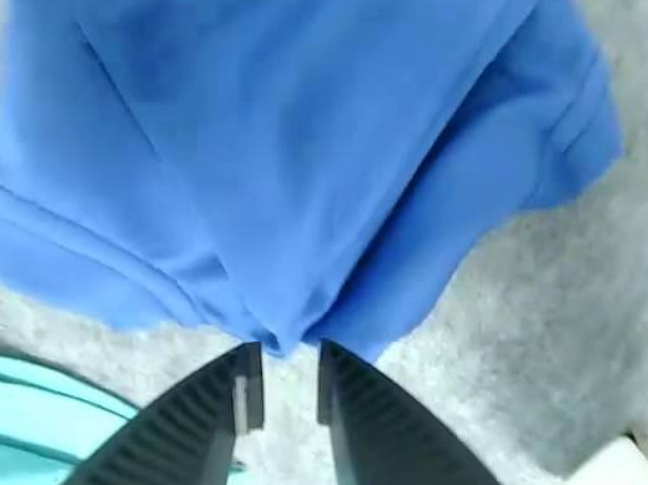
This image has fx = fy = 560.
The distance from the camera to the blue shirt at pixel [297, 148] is 6.2 inches.
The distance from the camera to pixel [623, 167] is 7.0 inches.
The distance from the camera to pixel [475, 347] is 8.2 inches.
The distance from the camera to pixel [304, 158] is 6.2 inches.
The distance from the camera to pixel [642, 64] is 6.3 inches.
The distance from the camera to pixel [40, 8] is 5.7 inches.
